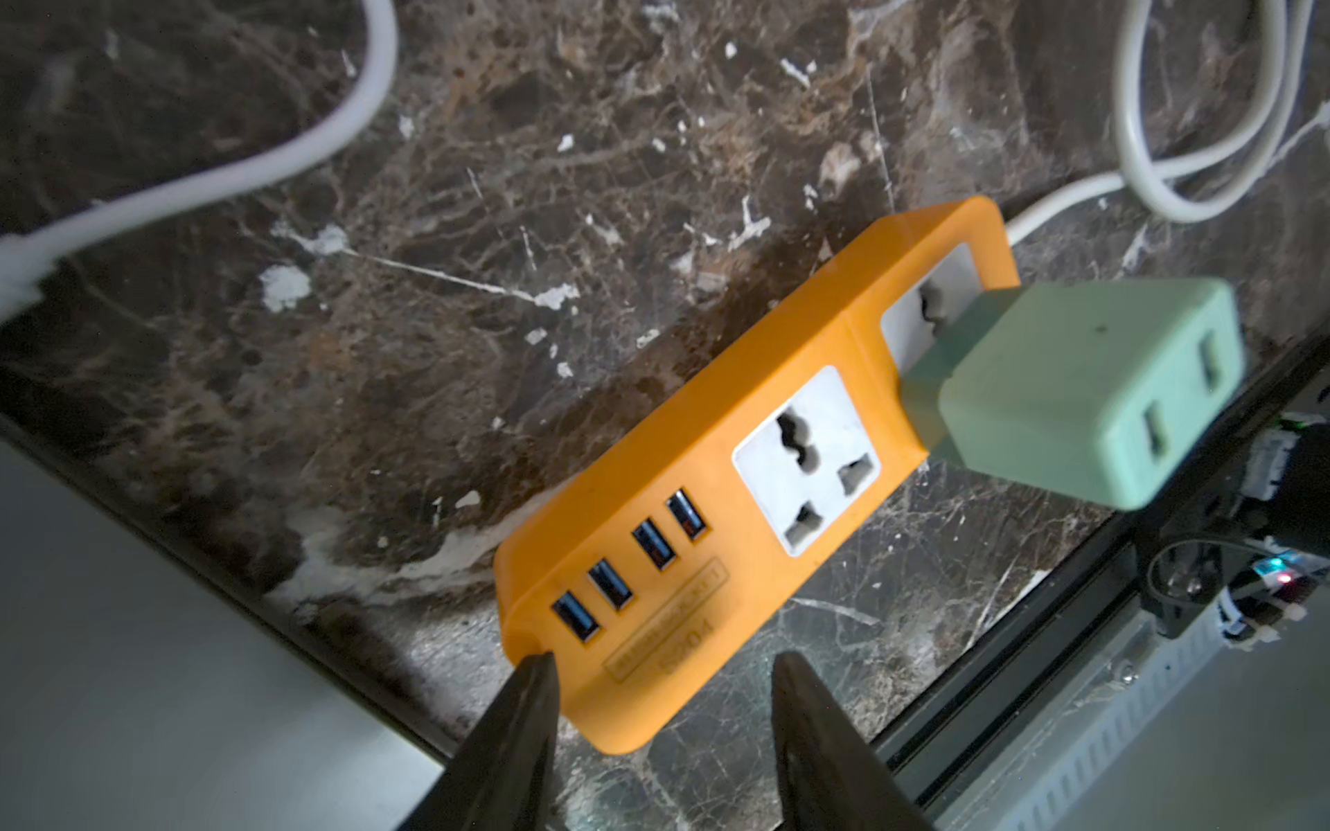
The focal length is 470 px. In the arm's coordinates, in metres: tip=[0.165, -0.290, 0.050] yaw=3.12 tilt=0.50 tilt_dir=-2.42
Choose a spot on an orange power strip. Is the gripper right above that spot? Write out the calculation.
Orange power strip: at (676, 543)
Spot straight below the gripper: (641, 647)
Gap right in the image ≈ 0.009 m
Gap up in the image ≈ 0.022 m
Image right, in the arm's axes = (cos(yaw), sin(yaw)) = (cos(3.12), sin(3.12)) = (-1.000, 0.022)
Image up, in the arm's axes = (-sin(yaw), cos(yaw)) = (-0.022, -1.000)
Move = gap right · image right + gap up · image up = 0.009 · (-1.000, 0.022) + 0.022 · (-0.022, -1.000) = (-0.009, -0.022) m
New position = tip + move = (0.165, -0.290) + (-0.009, -0.022) = (0.156, -0.312) m
Length of the move = √((-0.009)² + (-0.022)²) = 0.024 m
Lined up (within 0.02 m)? 0.024 ≥ 0.02, so no
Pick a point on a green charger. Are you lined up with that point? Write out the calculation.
Green charger: at (1074, 385)
Spot straight below the gripper: (641, 647)
Gap right in the image ≈ 0.074 m
Gap up in the image ≈ 0.057 m
Image right, in the arm's axes = (cos(yaw), sin(yaw)) = (cos(3.12), sin(3.12)) = (-1.000, 0.022)
Image up, in the arm's axes = (-sin(yaw), cos(yaw)) = (-0.022, -1.000)
Move = gap right · image right + gap up · image up = 0.074 · (-1.000, 0.022) + 0.057 · (-0.022, -1.000) = (-0.075, -0.055) m
New position = tip + move = (0.165, -0.290) + (-0.075, -0.055) = (0.090, -0.345) m
Length of the move = √((-0.075)² + (-0.055)²) = 0.093 m
Lined up (within 0.02 m)? 0.093 ≥ 0.02, so no
